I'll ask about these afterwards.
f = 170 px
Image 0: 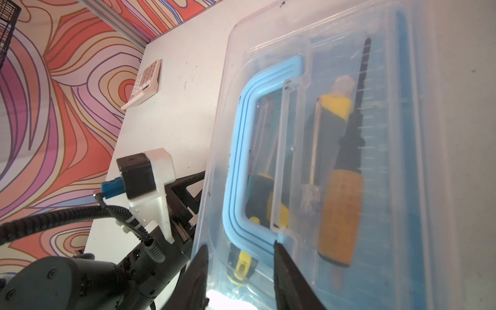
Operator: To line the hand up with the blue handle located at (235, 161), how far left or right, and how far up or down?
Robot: Shift it 0.0 centimetres to the left and 2.6 centimetres up.
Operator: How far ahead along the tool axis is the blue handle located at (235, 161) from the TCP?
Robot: Roughly 5.0 centimetres.
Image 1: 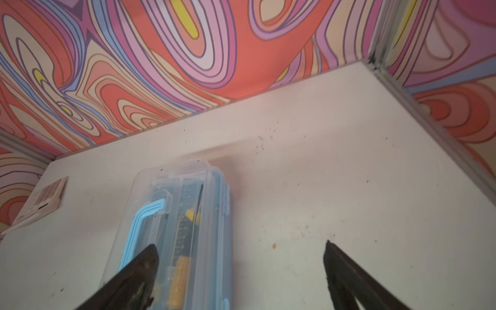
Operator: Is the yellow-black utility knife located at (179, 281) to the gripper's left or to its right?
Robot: Confirmed: left.
